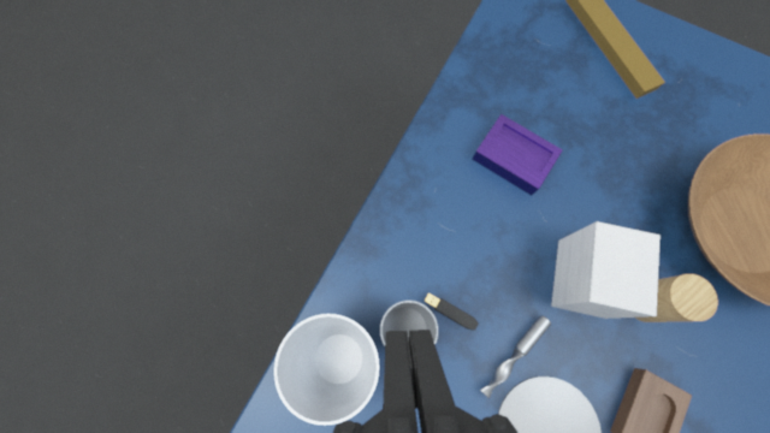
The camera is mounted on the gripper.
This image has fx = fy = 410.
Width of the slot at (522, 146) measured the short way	2.5 cm
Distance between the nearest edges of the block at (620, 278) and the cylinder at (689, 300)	1.8 cm
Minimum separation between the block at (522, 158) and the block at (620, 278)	5.2 cm
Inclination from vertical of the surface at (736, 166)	47 deg
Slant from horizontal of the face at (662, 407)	0 deg
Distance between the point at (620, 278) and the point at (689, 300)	6.4 cm
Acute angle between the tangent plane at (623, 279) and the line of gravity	90 deg
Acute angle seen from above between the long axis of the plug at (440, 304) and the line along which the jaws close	33 deg
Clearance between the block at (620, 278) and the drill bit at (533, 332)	1.5 cm
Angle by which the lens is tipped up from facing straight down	15 deg
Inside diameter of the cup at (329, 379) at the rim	7.1 cm
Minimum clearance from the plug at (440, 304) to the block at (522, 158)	14.0 cm
